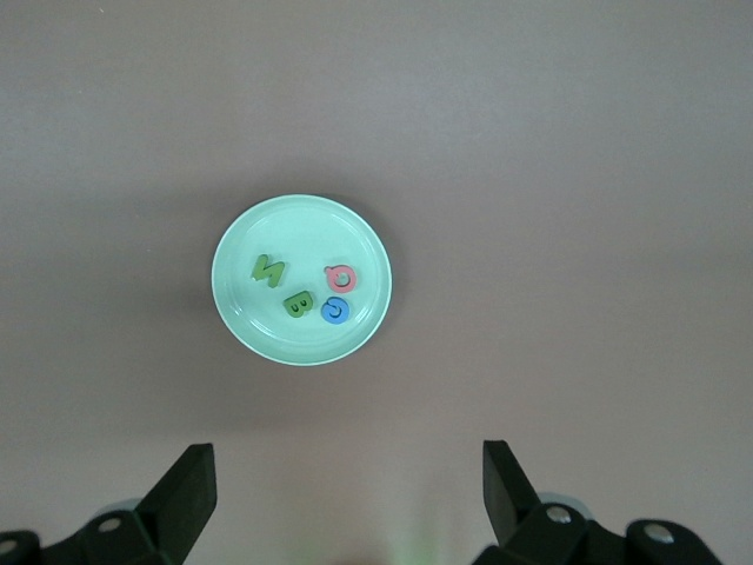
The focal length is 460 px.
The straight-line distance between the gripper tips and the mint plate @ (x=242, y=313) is 388 mm.
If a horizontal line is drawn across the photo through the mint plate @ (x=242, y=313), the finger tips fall below it.
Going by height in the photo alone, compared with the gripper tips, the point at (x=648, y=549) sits lower.
